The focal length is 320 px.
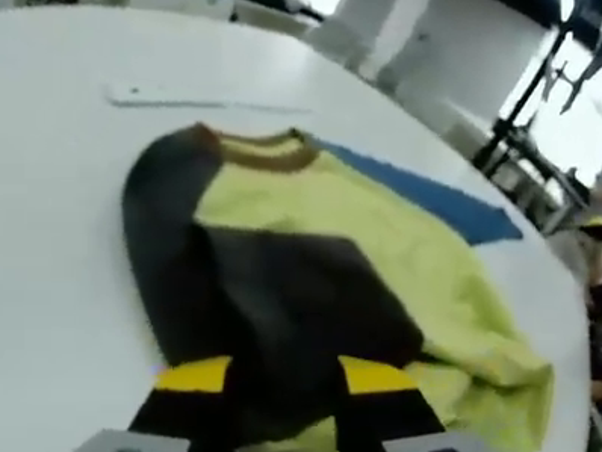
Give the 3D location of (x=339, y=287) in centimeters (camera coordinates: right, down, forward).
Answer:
(2.0, 3.1, 16.0)

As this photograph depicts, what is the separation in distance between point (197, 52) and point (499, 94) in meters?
4.496

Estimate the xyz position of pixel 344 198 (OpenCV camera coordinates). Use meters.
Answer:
(0.039, -0.024, 0.286)

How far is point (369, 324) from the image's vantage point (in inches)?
5.90

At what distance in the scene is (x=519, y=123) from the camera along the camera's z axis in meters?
0.770

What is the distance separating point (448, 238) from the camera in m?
0.314

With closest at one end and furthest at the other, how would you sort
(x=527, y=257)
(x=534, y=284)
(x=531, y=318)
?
1. (x=531, y=318)
2. (x=534, y=284)
3. (x=527, y=257)

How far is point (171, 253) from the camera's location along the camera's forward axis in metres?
0.147

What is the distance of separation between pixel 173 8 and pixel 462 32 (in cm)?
398.6

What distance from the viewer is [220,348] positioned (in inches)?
4.75

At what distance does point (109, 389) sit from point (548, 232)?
8.204 feet

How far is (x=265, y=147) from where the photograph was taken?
290 mm

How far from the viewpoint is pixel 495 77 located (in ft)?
11.519

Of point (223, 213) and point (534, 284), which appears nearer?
point (223, 213)

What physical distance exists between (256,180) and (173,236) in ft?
0.342

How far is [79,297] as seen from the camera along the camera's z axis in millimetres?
125

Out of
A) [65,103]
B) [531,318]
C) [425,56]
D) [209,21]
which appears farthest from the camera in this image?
[425,56]

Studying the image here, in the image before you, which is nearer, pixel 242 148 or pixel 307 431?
pixel 307 431

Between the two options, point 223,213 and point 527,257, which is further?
point 527,257

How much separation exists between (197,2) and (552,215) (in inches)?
114.48

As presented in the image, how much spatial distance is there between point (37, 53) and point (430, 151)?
684 millimetres

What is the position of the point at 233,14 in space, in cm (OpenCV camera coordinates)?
(-50.2, -166.1, 208.4)

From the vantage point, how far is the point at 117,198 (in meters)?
0.180
